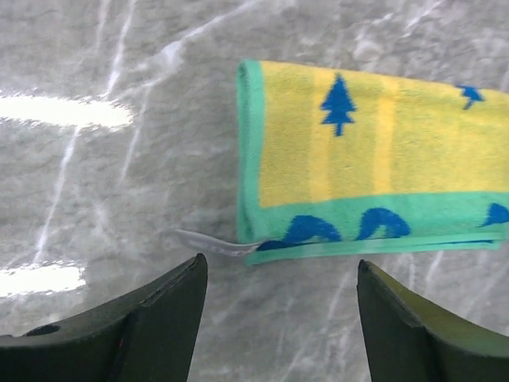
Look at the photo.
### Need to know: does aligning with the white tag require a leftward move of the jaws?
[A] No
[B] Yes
[B] Yes

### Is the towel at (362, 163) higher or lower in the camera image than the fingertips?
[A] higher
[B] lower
[A] higher

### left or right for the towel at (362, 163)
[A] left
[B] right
[B] right

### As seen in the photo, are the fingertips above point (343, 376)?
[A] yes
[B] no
[A] yes

